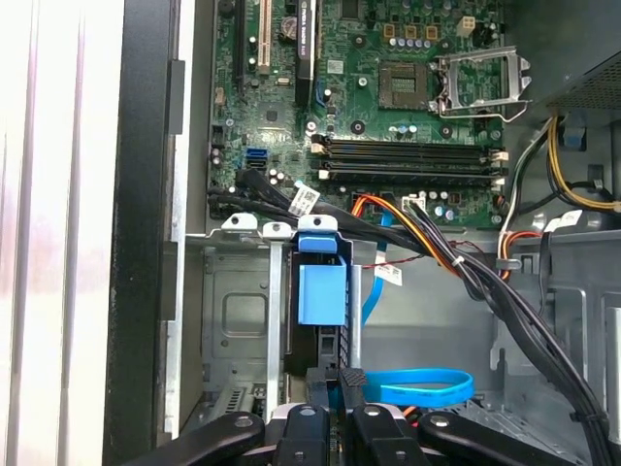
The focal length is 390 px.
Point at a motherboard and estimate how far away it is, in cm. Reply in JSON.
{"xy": [328, 86], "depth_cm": 31.9}
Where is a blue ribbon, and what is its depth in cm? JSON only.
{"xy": [382, 388], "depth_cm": 16.3}
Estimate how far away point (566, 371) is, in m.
0.207
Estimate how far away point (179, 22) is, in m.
0.160
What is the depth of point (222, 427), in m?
0.104
